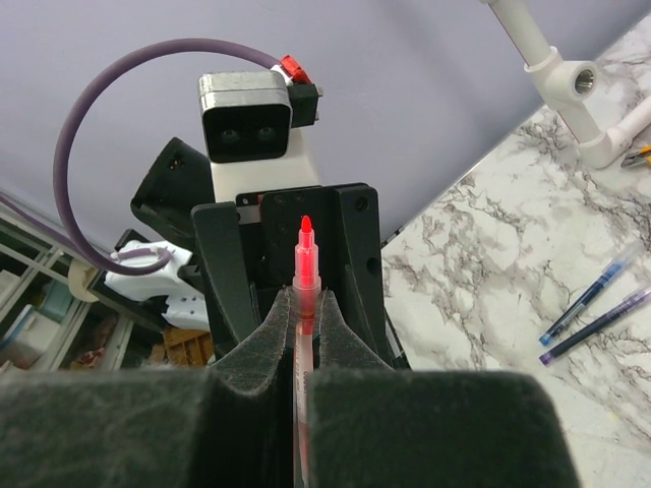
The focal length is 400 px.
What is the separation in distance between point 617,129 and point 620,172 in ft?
0.166

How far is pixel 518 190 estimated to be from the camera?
0.572 meters

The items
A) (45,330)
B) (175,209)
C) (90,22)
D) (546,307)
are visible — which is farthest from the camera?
(45,330)

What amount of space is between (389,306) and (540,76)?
372 mm

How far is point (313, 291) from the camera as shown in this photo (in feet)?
0.445

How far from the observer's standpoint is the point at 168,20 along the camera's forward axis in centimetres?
53.0

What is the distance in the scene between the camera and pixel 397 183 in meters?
0.720

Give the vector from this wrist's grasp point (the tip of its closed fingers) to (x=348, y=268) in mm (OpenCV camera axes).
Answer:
(16, -9, 48)

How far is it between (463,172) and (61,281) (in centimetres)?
249.3

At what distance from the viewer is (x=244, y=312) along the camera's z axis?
0.178m

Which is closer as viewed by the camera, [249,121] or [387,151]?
[249,121]

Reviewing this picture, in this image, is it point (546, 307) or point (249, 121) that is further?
point (546, 307)

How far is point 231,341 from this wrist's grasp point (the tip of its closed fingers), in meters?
0.075

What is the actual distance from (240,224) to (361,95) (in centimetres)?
49.1

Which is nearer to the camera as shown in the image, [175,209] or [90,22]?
[175,209]

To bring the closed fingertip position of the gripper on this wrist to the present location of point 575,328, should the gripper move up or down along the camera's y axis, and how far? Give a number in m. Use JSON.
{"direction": "down", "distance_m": 0.066}

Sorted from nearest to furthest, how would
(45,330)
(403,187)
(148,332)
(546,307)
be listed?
(546,307) < (403,187) < (45,330) < (148,332)

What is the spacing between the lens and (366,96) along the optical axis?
0.630 meters

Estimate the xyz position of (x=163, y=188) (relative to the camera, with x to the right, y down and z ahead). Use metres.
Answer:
(-0.106, -0.037, 0.255)

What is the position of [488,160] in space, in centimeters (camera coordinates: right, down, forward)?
(26.4, -14.3, 65.5)

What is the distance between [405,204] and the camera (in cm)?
74.9

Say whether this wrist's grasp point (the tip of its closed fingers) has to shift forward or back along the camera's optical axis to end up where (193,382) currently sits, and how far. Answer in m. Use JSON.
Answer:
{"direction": "back", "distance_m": 0.114}

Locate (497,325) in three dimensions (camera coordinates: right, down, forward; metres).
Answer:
(0.203, 0.095, 0.476)

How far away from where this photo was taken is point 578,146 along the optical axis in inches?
18.75

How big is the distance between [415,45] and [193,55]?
32.7cm

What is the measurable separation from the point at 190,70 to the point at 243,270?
1.614 ft

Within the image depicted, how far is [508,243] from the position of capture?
1.748 ft
